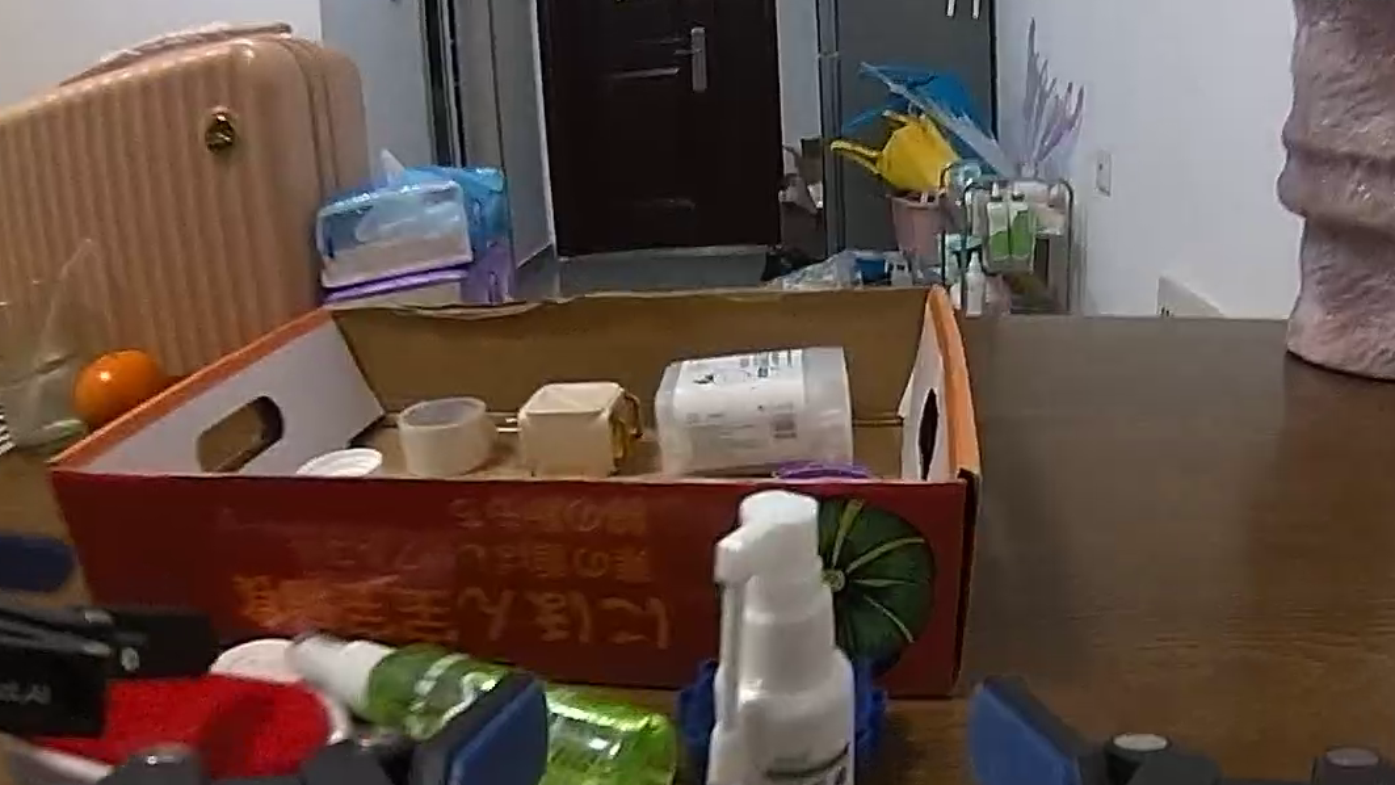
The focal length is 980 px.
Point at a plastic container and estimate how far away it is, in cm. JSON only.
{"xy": [760, 407], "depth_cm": 41.0}
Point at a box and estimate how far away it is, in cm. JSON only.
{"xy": [184, 502], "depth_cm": 28.8}
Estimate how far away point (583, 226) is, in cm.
474.6
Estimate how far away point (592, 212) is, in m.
4.722
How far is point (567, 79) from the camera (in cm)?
447.3
